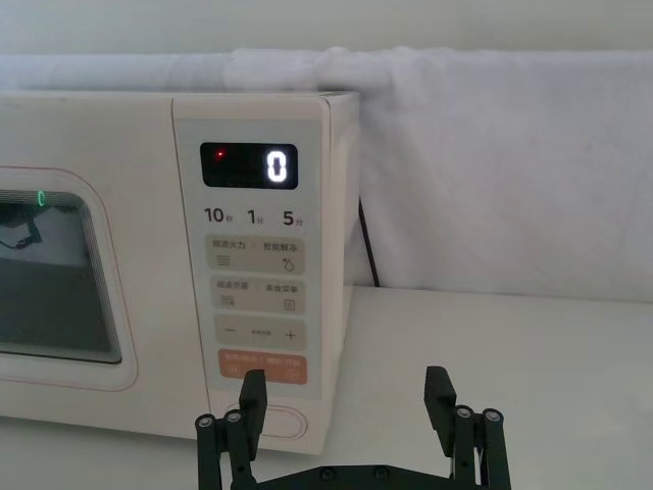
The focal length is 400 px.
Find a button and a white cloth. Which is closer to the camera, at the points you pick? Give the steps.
Button: at (284, 334), depth ≈ 24.9 cm
White cloth: at (506, 179), depth ≈ 47.7 cm
Compare the depths: 24.9 < 47.7
Closer to the camera: button
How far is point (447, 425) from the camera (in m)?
0.15
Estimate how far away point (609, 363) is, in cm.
40.7
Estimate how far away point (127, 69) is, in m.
0.48
